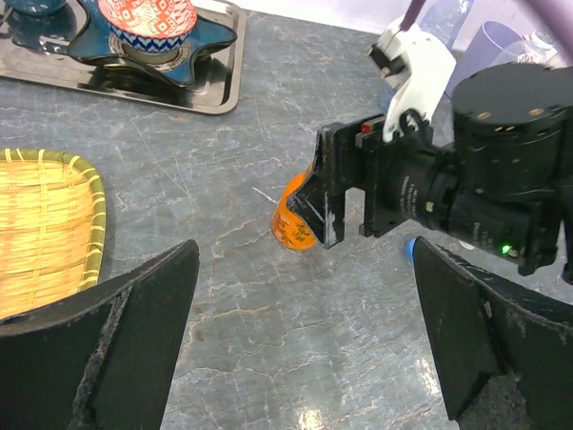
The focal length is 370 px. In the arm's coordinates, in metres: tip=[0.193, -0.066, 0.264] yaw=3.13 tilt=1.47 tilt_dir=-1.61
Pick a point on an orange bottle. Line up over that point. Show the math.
Orange bottle: at (288, 229)
Going straight down, the gripper lands at: (228, 363)
Offset right in the image ≈ 0.045 m
Offset up in the image ≈ 0.132 m
Image right, in the arm's axes = (cos(yaw), sin(yaw)) = (cos(3.13), sin(3.13)) = (-1.000, 0.012)
Image up, in the arm's axes = (-sin(yaw), cos(yaw)) = (-0.012, -1.000)
Move = offset right × image right + offset up × image up = 0.045 × (-1.000, 0.012) + 0.132 × (-0.012, -1.000) = (-0.047, -0.131) m
New position = tip + move = (0.193, -0.066) + (-0.047, -0.131) = (0.146, -0.197) m
Distance to move = √((-0.047)² + (-0.131)²) = 0.139 m
Lined up before the move (within 0.02 m)? 0.139 ≥ 0.02, so no
